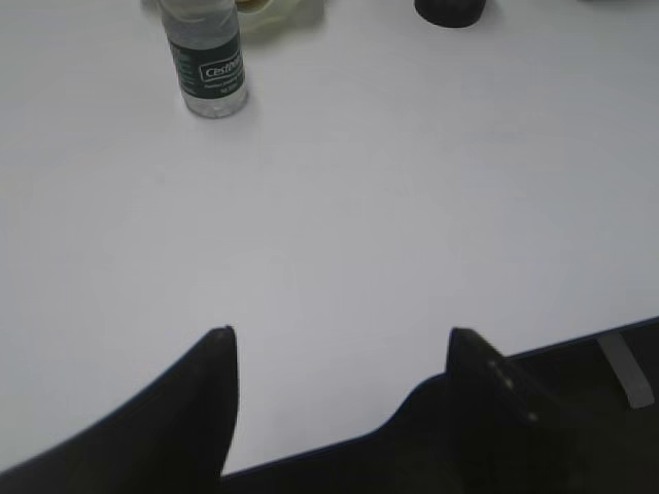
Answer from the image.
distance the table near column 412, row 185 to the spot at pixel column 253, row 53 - 22 cm
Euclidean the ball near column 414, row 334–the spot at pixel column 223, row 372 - not in this picture
